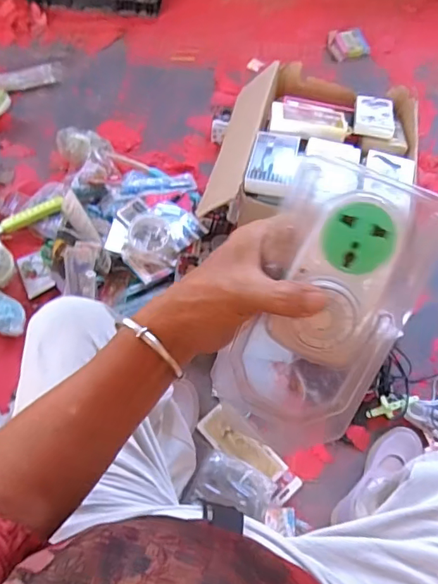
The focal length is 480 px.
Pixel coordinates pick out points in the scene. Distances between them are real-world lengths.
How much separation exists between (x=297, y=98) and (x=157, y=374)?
850 millimetres

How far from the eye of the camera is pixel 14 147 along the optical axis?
3.953 ft

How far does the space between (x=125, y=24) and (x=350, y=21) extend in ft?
2.181

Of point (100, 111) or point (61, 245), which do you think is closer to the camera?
point (61, 245)

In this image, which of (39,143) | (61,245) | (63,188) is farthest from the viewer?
(39,143)

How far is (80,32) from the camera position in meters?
1.423

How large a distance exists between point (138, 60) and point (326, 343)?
1312 mm

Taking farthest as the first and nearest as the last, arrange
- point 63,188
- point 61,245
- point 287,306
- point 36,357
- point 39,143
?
point 39,143, point 63,188, point 61,245, point 36,357, point 287,306

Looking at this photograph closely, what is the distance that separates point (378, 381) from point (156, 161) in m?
0.713

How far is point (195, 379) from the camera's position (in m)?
0.896

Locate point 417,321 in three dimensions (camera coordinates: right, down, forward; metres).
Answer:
(0.399, 0.059, 0.966)

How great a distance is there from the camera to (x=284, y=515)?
83.2cm

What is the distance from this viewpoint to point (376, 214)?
28.3 cm

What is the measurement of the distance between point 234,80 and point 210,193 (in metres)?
0.572

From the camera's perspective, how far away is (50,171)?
1.152m

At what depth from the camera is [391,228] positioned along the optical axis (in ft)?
0.932

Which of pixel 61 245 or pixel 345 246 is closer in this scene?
pixel 345 246

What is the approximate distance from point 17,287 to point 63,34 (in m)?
0.847

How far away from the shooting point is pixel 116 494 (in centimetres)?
46.8

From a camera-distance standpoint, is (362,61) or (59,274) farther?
(362,61)

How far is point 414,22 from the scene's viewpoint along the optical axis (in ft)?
4.737

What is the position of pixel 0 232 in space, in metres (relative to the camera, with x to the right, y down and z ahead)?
(-0.483, -0.131, 1.051)

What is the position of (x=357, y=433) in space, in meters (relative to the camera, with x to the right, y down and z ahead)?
(0.259, 0.266, 0.888)
